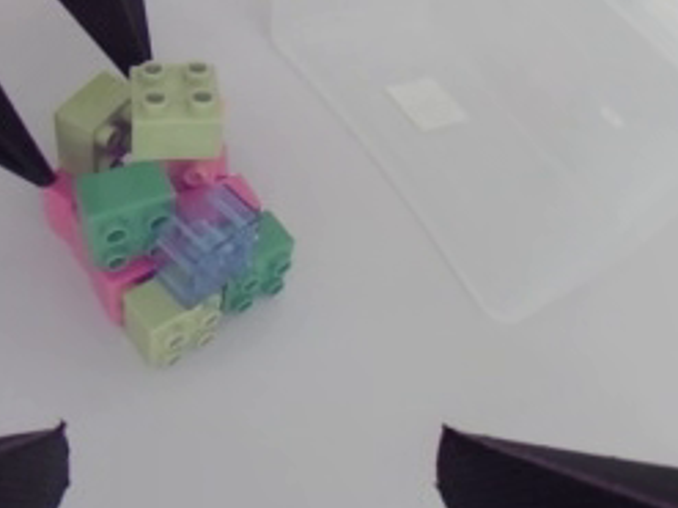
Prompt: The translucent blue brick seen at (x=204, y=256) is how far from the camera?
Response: Looks like 209 mm.

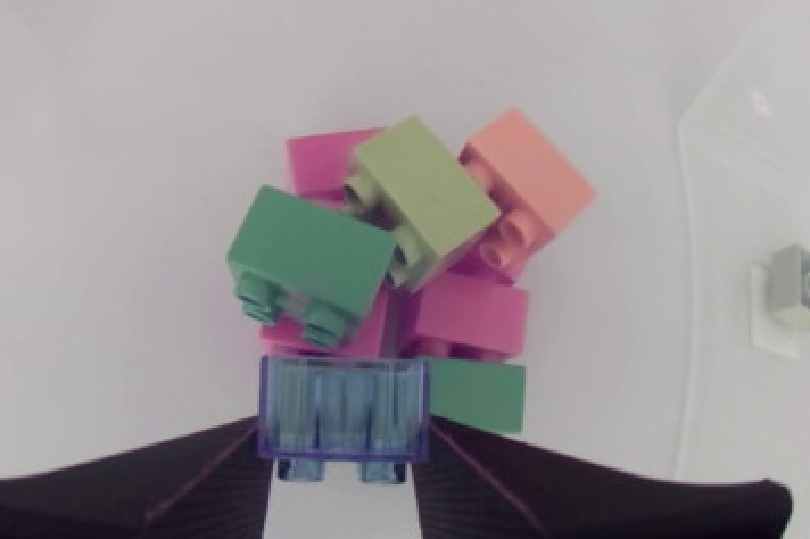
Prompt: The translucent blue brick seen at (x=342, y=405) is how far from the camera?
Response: Looks like 91 mm.

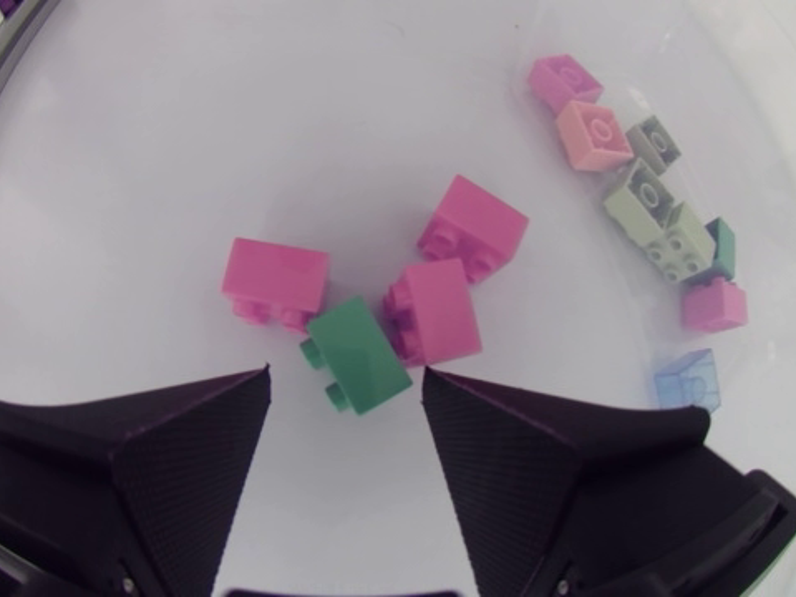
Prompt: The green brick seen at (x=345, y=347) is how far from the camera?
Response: Looks like 109 mm.

